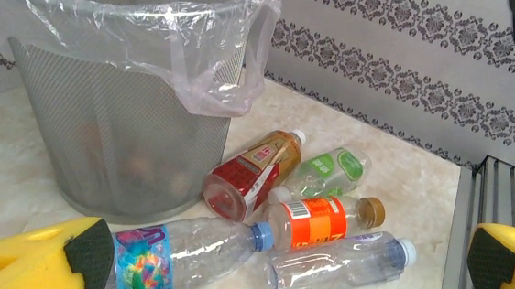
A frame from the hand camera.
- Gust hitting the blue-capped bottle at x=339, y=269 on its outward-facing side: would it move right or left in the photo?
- left
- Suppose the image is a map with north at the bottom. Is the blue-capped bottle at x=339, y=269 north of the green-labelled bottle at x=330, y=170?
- yes
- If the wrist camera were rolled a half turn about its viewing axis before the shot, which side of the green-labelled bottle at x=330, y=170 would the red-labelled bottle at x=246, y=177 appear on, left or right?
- right
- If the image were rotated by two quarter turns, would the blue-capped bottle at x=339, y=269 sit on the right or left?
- left
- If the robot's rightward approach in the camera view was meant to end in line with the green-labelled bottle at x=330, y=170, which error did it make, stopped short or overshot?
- stopped short
